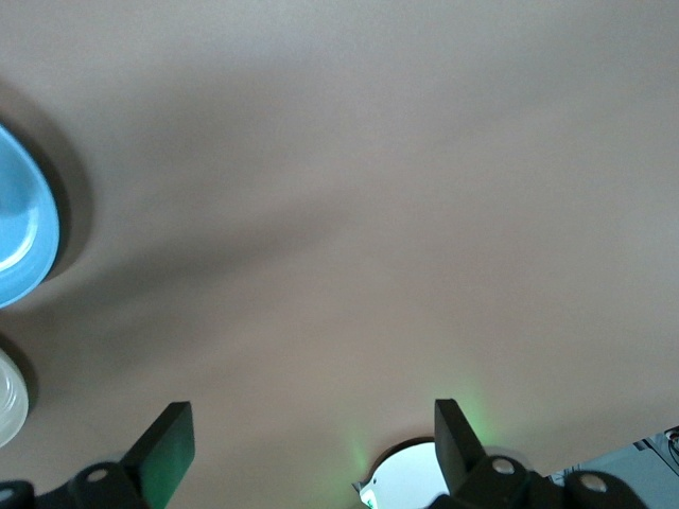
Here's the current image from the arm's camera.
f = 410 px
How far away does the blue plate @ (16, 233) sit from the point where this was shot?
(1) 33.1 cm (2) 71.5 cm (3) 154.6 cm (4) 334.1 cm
1
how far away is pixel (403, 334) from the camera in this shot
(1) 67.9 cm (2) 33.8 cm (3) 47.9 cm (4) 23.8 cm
3
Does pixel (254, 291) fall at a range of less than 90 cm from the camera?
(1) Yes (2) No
1
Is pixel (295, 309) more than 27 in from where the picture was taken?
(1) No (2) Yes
1
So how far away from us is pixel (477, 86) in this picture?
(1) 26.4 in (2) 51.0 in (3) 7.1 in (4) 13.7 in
4
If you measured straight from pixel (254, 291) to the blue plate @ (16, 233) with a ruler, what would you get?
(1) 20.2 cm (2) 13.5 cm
1
